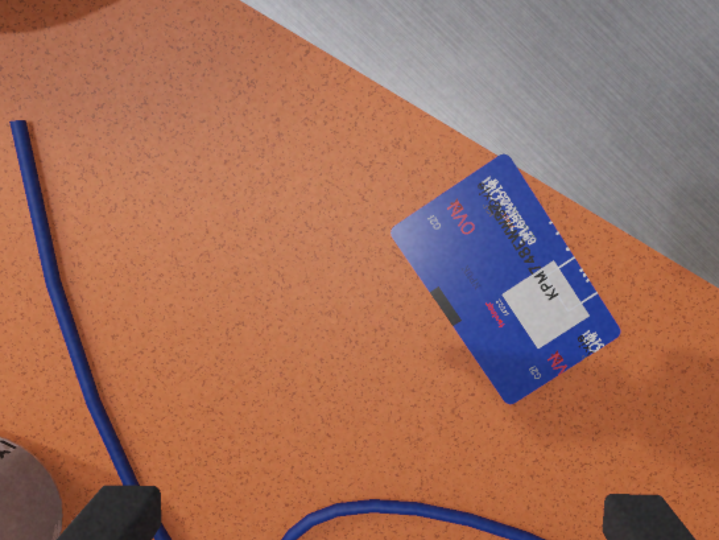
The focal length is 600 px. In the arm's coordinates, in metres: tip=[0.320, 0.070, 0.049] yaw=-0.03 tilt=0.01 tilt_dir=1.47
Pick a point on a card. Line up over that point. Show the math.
Card: pixel (505, 279)
Going straight down, the gripper lands at: (387, 304)
Offset right in the image ≈ 0.046 m
Offset up in the image ≈ 0.011 m
Image right, in the arm's axes = (cos(yaw), sin(yaw)) = (cos(-0.03), sin(-0.03)) = (1.000, -0.030)
Image up, in the arm's axes = (-sin(yaw), cos(yaw)) = (0.030, 1.000)
Move = offset right * image right + offset up * image up = 0.046 * (1.000, -0.030) + 0.011 * (0.030, 1.000) = (0.046, 0.010) m
Target = tip + move = (0.320, 0.070) + (0.046, 0.010) = (0.366, 0.080) m
Distance to move = sqrt(0.046^2 + 0.010^2) = 0.047 m
Lined up before moving (within 0.02 m)? 0.047 >= 0.02, so no
